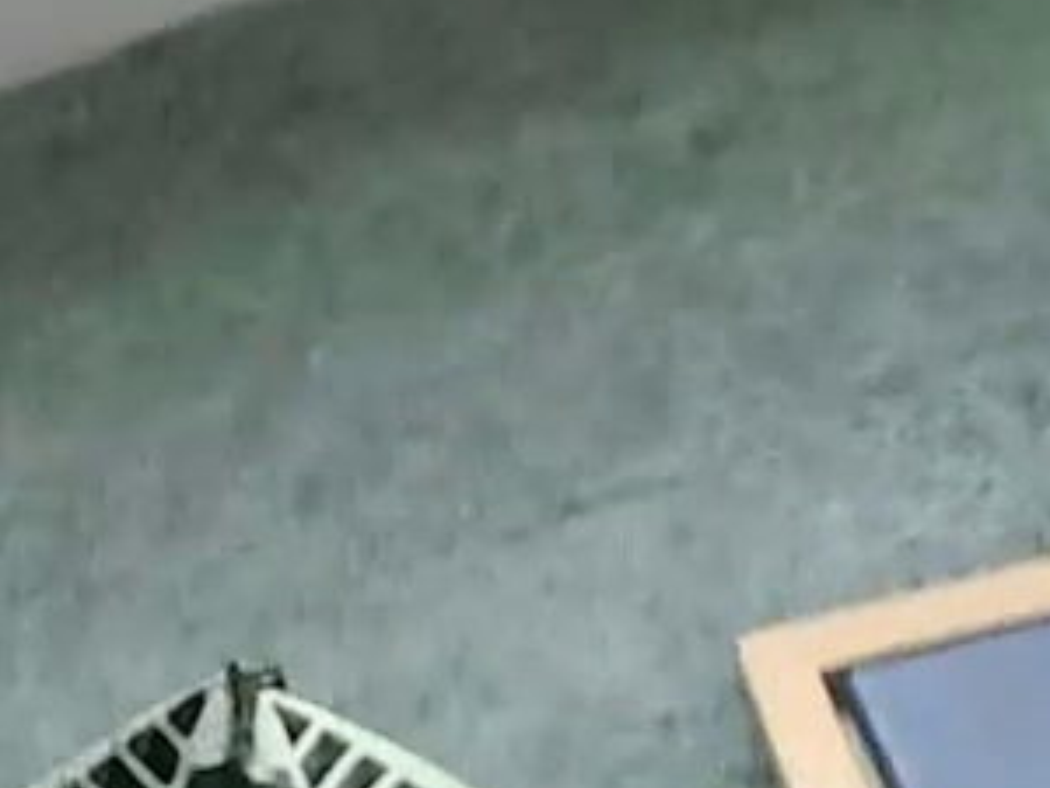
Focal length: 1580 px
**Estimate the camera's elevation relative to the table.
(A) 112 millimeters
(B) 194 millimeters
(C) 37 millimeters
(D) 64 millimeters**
(B) 194 millimeters

